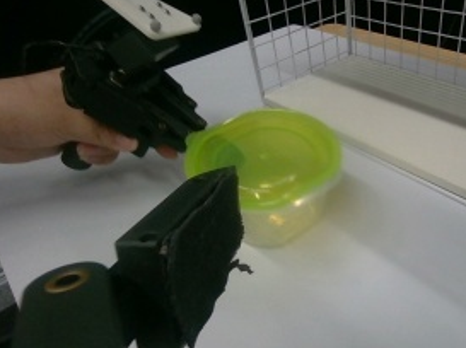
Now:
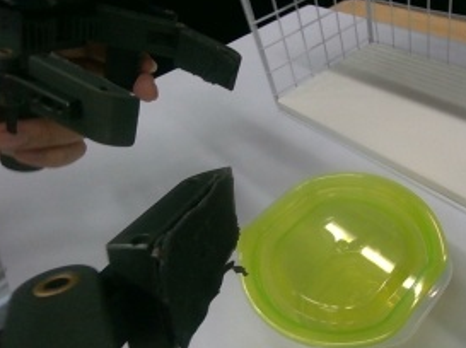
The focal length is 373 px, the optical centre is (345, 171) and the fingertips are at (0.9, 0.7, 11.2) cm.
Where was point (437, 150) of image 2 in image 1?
[408, 139]
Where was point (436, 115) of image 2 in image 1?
[406, 112]
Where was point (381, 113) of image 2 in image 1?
[358, 109]
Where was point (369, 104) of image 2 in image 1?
[348, 102]
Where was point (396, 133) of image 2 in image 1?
[372, 125]
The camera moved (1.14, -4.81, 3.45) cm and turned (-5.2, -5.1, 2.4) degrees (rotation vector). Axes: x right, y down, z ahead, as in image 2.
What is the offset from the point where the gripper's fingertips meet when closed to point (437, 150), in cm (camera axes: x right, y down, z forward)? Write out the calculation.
Same point in image 1: (408, 139)
Lens distortion: small
Corrected for the turn = (408, 139) rotated by (5.2, 5.1, -2.4) degrees = (442, 100)
Shift in y = 100 - 150 = -50 px
Pixels from centre = 100 - 171 = -71 px
Depth = (focal length × move down - pixels from centre × move ahead) / shift = (373 × (-4.81) - (-71) × 3.45) / (-50) = (-1794.13 - (-244.95)) / (-50) = -1549.18 / (-50) = 31.0 cm
Right of the camera = (x - centre x) × depth / focal length = (437 - 345) × 31.0 / 373 = 7.6 cm
Down from the camera = (y - centre y) × depth / focal length = (150 - 171) × 31.0 / 373 = -1.7 cm
From the fingertips = (right, down, depth) - fingertips = (7.6, -1.7, 31.0) - (0.9, 0.7, 11.2) = (6.7, -2.4, 19.8) cm
Is that point where the fingertips would close? no
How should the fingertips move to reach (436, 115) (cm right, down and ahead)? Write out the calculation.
Same point in image 1: (406, 112)
Lens distortion: small
Corrected for the turn = (406, 112) rotated by (5.2, 5.1, -2.4) degrees = (439, 72)
Shift in y = 72 - 115 = -43 px
Pixels from centre = 72 - 171 = -99 px
Depth = (focal length × move down - pixels from centre × move ahead) / shift = (373 × (-4.81) - (-99) × 3.45) / (-43) = (-1794.13 - (-341.55)) / (-43) = -1452.58 / (-43) = 33.8 cm
Right of the camera = (x - centre x) × depth / focal length = (436 - 345) × 33.8 / 373 = 8.2 cm
Down from the camera = (y - centre y) × depth / focal length = (115 - 171) × 33.8 / 373 = -5.1 cm
From the fingertips = (right, down, depth) - fingertips = (8.2, -5.1, 33.8) - (0.9, 0.7, 11.2) = (7.3, -5.8, 22.6) cm
Is that point where the fingertips would close? no
